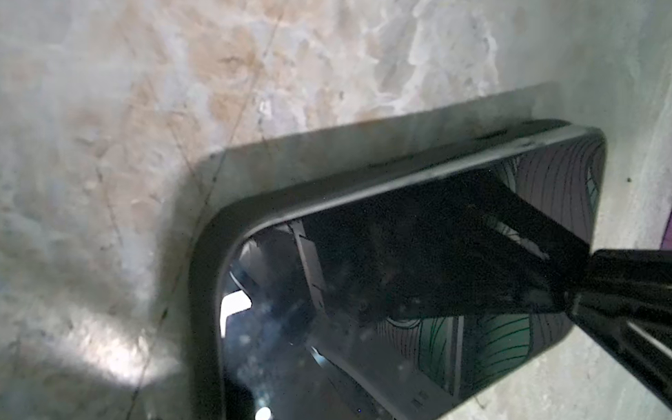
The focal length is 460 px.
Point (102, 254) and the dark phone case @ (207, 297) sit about 2.1 centimetres from each other.
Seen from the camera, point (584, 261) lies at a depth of 18.8 centimetres.
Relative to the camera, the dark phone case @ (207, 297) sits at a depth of 8.4 centimetres.
